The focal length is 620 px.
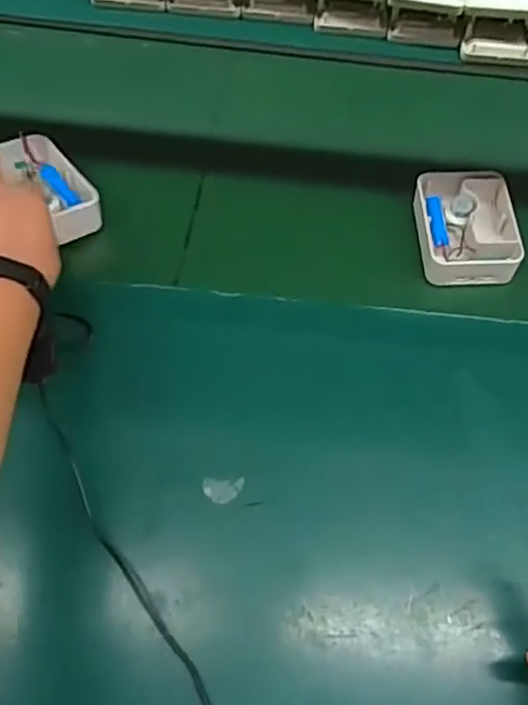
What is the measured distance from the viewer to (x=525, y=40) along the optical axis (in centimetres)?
81.2

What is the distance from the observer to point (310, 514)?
0.595 metres

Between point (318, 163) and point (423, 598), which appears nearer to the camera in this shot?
point (423, 598)

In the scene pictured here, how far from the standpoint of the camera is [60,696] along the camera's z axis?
518mm

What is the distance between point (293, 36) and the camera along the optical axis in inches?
34.36

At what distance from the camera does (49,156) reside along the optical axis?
70.9 cm

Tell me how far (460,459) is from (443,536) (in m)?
0.074

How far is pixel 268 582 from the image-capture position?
0.568 metres

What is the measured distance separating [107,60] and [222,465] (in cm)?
61.7

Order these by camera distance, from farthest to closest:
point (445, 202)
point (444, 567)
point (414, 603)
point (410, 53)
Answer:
point (410, 53), point (445, 202), point (444, 567), point (414, 603)

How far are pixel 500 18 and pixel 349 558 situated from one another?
71.1cm

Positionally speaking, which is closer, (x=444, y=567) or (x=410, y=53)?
(x=444, y=567)

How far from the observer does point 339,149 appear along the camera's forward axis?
85.2 centimetres

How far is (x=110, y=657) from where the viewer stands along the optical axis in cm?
53.9

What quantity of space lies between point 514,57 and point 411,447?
1.857 feet

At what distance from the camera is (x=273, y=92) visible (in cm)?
87.6

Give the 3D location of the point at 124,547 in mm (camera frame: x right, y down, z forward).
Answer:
(-117, 169, 555)

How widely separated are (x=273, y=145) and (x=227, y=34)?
0.575 feet

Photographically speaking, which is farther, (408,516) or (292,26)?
(292,26)

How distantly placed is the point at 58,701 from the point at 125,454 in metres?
0.203

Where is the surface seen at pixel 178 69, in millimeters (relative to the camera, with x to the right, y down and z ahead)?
(-112, -395, 902)

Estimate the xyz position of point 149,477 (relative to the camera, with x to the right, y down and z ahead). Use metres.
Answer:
(-0.101, 0.116, 0.591)

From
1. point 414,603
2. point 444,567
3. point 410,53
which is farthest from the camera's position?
point 410,53
